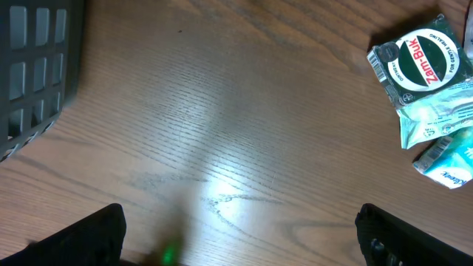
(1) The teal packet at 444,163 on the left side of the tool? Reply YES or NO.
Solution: NO
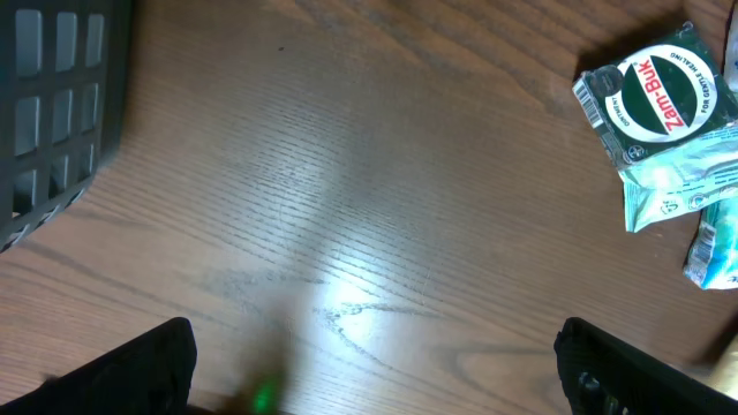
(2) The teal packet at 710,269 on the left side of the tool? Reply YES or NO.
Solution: NO
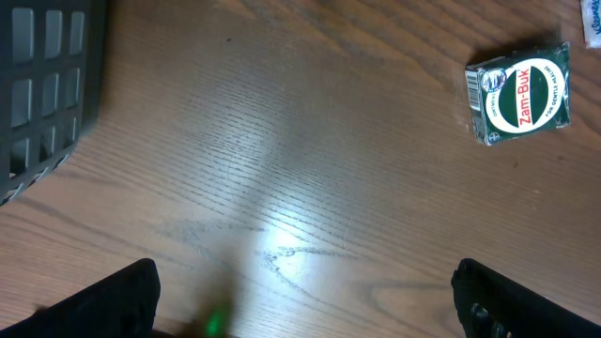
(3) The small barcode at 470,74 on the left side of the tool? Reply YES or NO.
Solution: NO
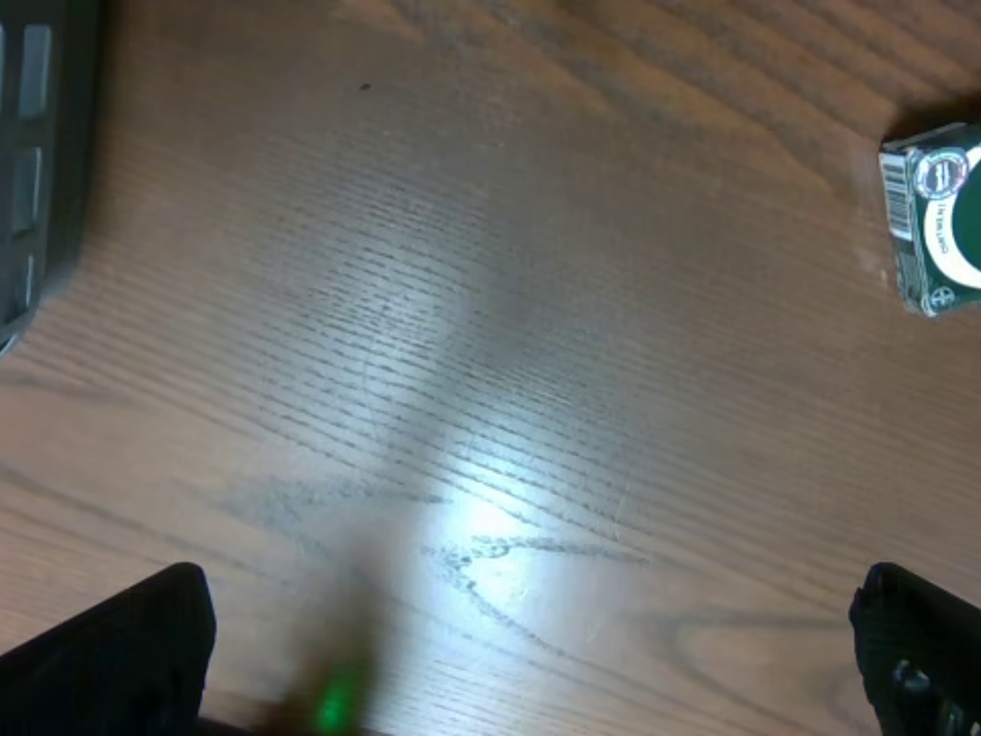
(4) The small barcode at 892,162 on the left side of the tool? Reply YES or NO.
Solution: NO
